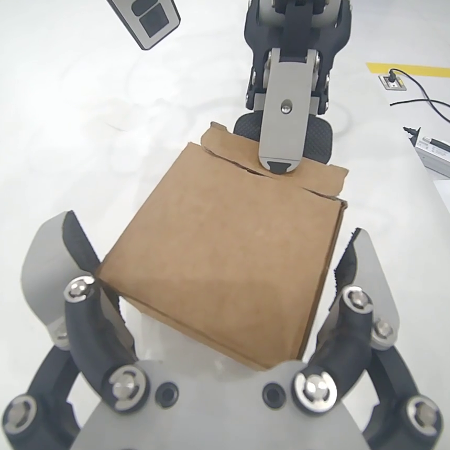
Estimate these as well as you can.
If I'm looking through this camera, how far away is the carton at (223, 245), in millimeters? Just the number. 110
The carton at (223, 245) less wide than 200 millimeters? yes
